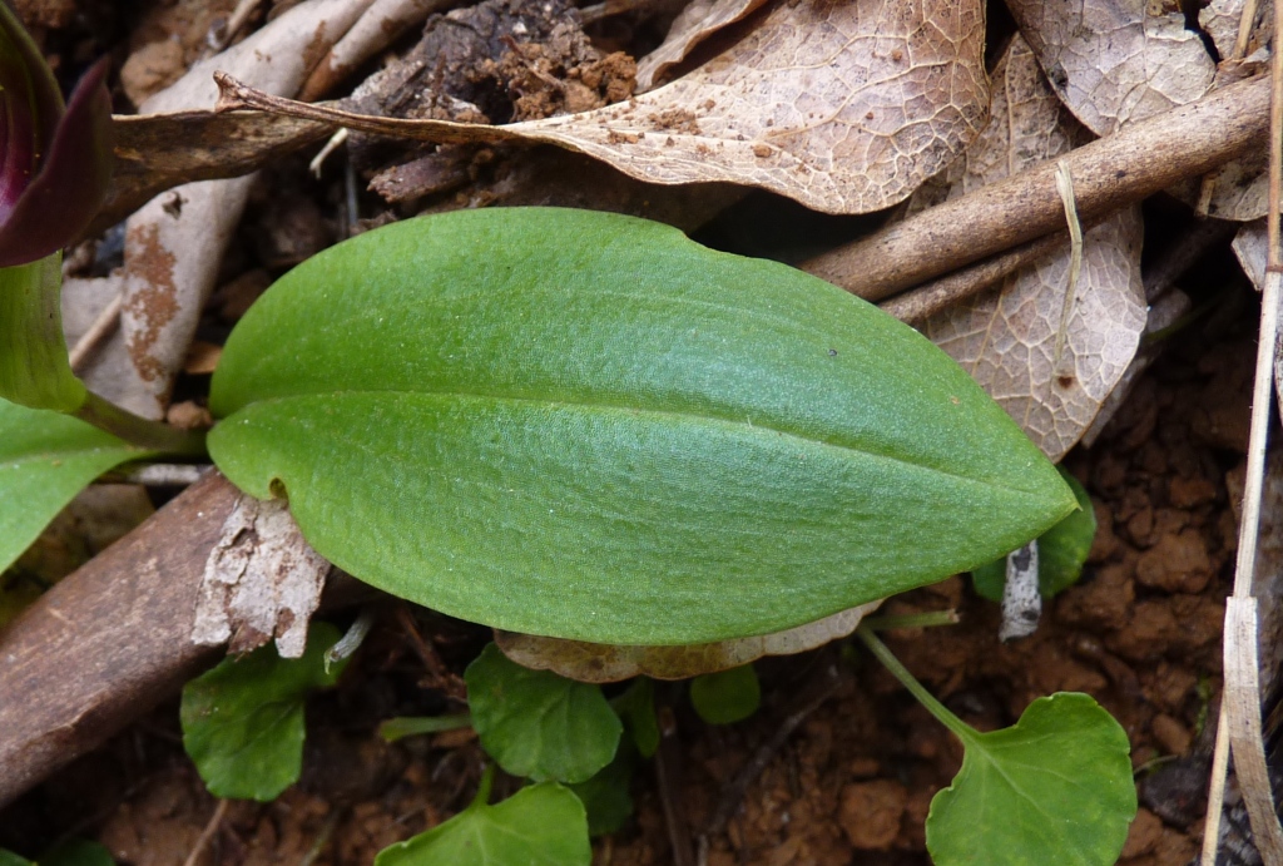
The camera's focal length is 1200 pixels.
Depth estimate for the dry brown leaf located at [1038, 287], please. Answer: 3.8 in.
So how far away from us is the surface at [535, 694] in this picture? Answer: 3.9 in.
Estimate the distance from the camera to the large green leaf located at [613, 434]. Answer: 3.3 in.
